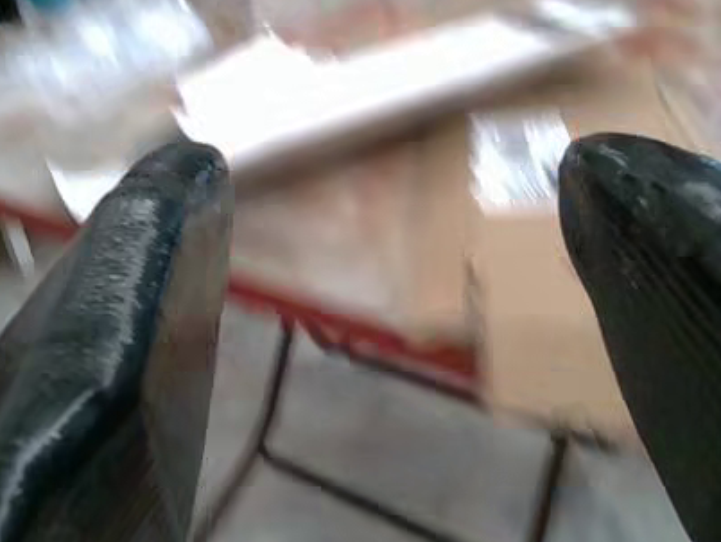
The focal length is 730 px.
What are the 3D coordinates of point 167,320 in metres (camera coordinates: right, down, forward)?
(-0.017, 0.004, 0.062)

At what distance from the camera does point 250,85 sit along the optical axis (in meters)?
0.438

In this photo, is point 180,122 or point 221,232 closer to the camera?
point 221,232

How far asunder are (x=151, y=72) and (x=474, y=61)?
261 mm

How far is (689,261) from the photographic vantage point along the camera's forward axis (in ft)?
0.223

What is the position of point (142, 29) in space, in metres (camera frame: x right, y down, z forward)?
(-0.168, -0.185, 0.538)

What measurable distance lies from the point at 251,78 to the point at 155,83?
9.4cm

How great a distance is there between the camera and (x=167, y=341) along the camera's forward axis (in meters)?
0.062

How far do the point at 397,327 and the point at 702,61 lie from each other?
33.7 centimetres

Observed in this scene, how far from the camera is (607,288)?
87 mm

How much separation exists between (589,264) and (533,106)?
0.325m

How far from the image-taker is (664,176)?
0.251ft

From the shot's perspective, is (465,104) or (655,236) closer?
(655,236)

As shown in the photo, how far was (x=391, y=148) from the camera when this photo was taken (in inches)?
14.36

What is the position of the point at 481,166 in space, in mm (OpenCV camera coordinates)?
(56, -49, 340)

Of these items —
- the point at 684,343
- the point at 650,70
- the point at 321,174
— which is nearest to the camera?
the point at 684,343

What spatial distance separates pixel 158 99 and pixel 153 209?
1.416 ft

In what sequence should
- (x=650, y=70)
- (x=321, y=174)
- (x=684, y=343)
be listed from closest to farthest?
(x=684, y=343)
(x=321, y=174)
(x=650, y=70)

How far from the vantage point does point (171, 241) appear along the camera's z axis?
0.217 feet

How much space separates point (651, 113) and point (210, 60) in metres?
0.324

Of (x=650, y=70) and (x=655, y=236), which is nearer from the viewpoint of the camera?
(x=655, y=236)

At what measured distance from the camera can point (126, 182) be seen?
0.077 m

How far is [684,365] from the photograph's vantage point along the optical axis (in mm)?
72
